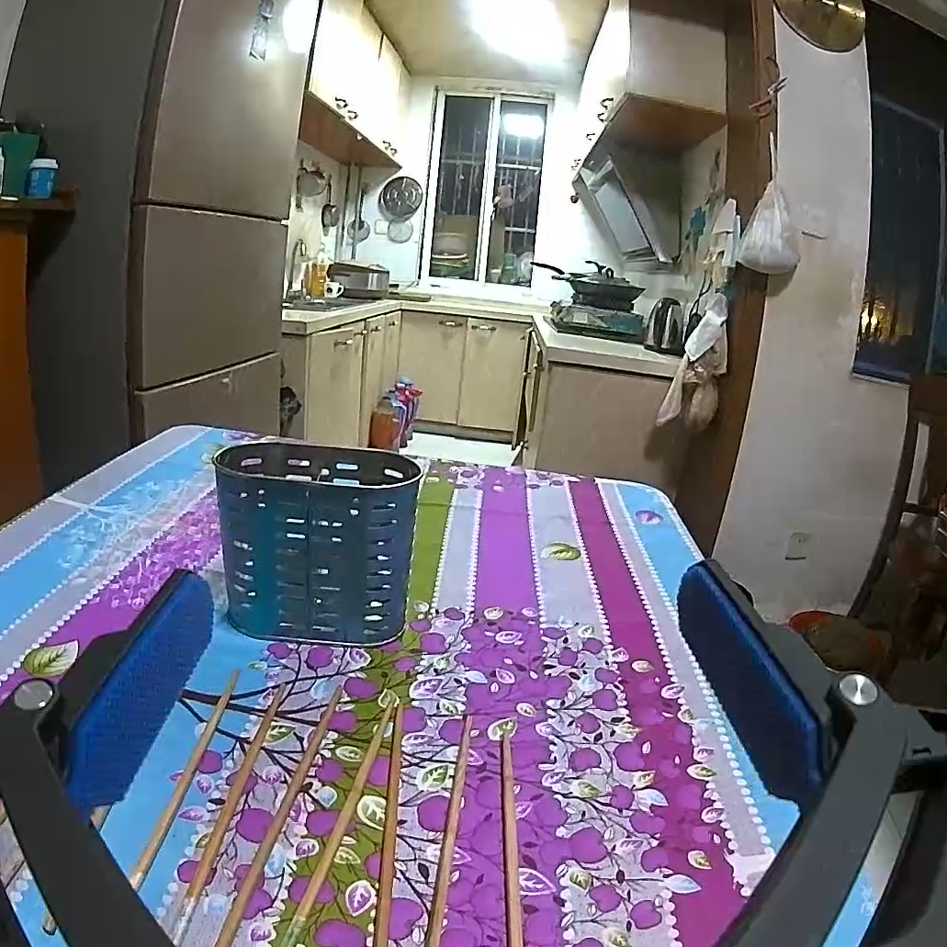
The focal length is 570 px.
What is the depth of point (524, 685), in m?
0.39
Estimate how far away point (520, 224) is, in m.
3.67
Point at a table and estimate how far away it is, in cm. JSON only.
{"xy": [627, 638], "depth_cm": 44.8}
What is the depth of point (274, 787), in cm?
27.0
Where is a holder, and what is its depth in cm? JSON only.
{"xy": [317, 541], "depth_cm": 38.5}
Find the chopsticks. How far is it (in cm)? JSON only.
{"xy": [348, 811], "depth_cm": 25.9}
